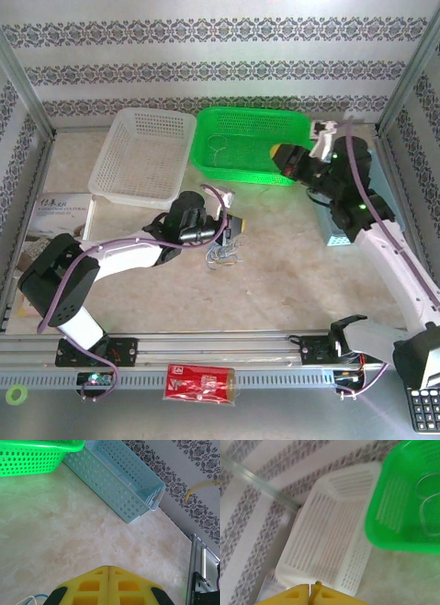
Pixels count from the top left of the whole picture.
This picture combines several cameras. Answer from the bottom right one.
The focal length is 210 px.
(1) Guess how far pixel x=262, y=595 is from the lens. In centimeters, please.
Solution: 71.8cm
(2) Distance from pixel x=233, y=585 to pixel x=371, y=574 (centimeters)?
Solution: 53.3cm
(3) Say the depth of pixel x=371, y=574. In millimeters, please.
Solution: 503mm
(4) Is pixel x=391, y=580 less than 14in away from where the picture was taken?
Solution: nope
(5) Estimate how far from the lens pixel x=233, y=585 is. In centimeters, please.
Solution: 75.9cm
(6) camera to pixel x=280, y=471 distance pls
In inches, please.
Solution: 31.2in
